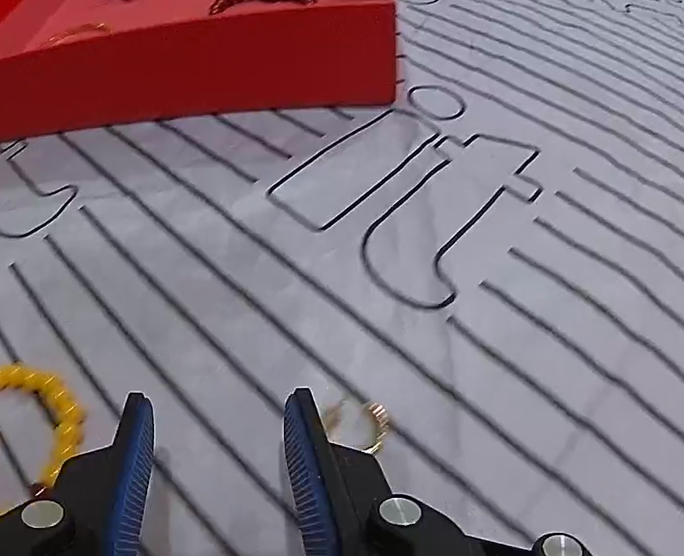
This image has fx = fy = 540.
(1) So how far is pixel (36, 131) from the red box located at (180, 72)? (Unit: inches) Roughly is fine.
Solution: The red box located at (180, 72) lies at a distance from pixel (36, 131) of about 3 inches.
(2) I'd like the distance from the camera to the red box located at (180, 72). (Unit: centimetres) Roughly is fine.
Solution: The depth of the red box located at (180, 72) is 21 centimetres.
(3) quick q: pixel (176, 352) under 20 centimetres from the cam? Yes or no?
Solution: yes
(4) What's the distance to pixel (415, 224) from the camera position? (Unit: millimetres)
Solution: Seen from the camera, pixel (415, 224) lies at a depth of 192 millimetres.
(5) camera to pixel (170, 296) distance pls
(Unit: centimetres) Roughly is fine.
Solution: From the viewpoint of this photo, pixel (170, 296) is 18 centimetres away.
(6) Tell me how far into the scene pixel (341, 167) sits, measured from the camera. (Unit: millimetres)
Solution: The distance between the lens and pixel (341, 167) is 210 millimetres.
